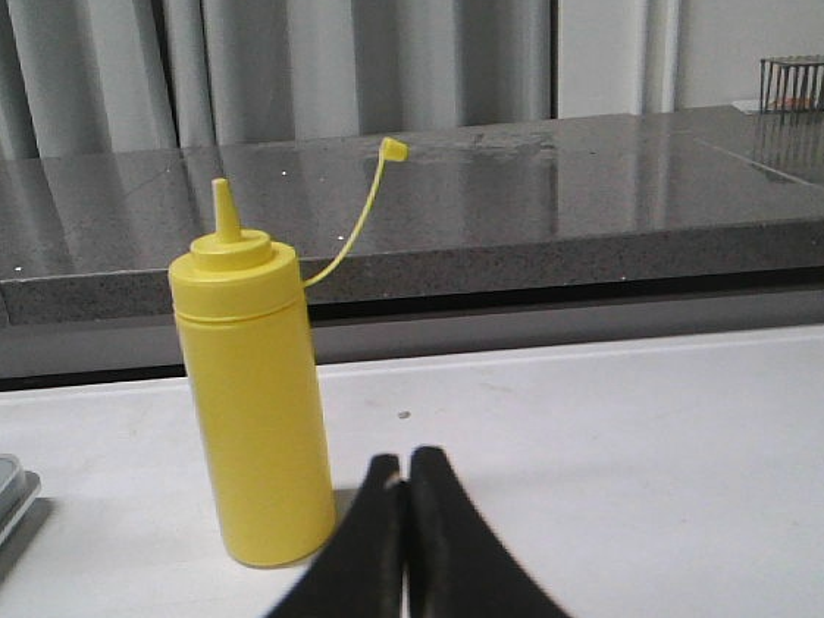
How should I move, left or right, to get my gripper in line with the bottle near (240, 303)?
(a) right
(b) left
(b) left

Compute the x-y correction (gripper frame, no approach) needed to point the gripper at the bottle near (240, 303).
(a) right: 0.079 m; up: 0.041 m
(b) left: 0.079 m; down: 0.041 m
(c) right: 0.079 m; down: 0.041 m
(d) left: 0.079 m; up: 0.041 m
(b) left: 0.079 m; down: 0.041 m

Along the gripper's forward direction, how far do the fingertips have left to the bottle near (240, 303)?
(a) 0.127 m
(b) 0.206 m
(b) 0.206 m

